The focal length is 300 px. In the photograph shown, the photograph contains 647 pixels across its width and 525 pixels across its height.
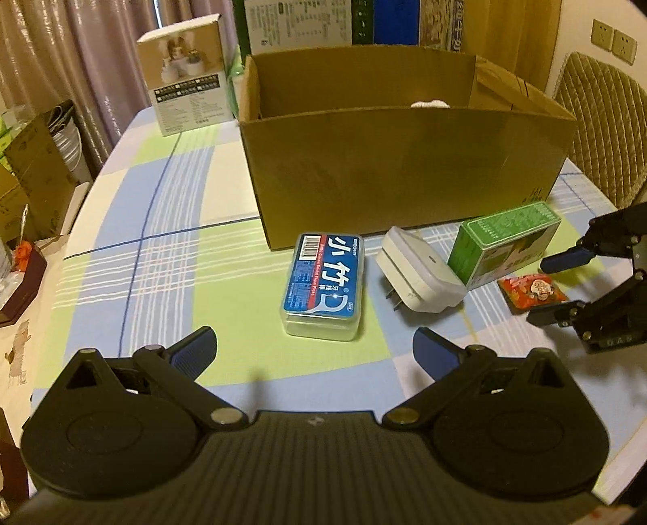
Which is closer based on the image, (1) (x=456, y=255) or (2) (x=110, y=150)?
(1) (x=456, y=255)

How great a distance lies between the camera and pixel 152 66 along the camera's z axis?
0.351 metres

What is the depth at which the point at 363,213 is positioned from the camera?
0.849ft

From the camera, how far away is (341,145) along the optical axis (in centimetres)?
20.1

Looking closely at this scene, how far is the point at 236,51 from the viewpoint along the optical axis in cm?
40.1

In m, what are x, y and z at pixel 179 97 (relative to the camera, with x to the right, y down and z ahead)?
(-0.221, -0.259, 0.406)

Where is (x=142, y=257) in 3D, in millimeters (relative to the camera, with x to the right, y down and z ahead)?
(-184, 1, 282)

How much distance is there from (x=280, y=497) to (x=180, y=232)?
30.6cm

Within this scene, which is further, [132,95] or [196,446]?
[132,95]

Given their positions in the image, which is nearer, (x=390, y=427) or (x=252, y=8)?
(x=390, y=427)

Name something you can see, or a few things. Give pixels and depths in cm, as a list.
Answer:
- cardboard box (404, 178): 23.3 cm
- blue floss-pick case (324, 283): 21.5 cm

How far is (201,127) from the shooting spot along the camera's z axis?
1.508 feet

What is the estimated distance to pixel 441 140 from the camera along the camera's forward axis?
20.6 centimetres

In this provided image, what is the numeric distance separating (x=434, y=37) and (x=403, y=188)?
423 millimetres

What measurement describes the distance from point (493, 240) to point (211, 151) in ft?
1.245

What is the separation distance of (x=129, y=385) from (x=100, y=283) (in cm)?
24.9

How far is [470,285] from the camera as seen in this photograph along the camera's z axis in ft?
0.756

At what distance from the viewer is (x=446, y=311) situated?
227mm
